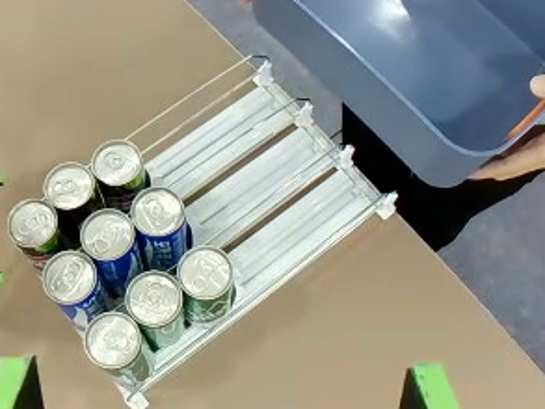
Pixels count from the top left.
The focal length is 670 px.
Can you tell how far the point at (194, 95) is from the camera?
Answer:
0.836 metres
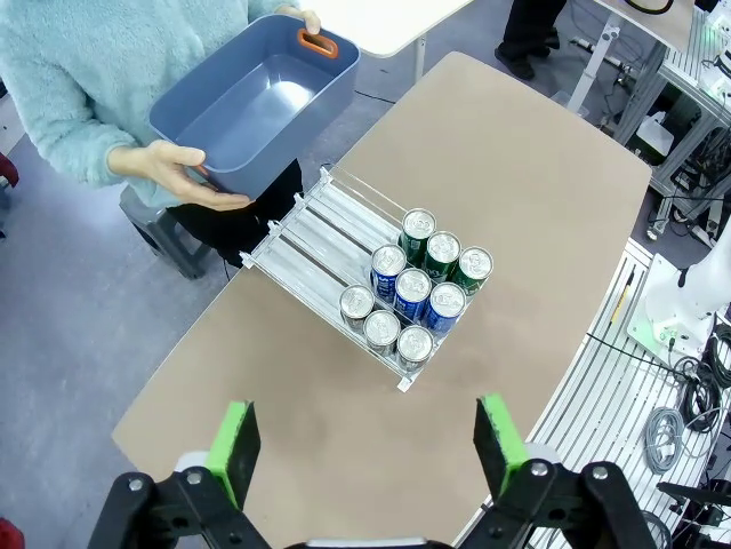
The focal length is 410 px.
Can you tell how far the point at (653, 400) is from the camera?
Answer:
0.759 metres
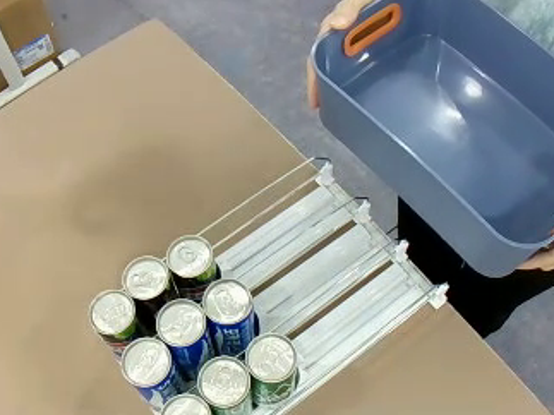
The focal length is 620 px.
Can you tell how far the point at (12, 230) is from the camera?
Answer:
0.829 metres
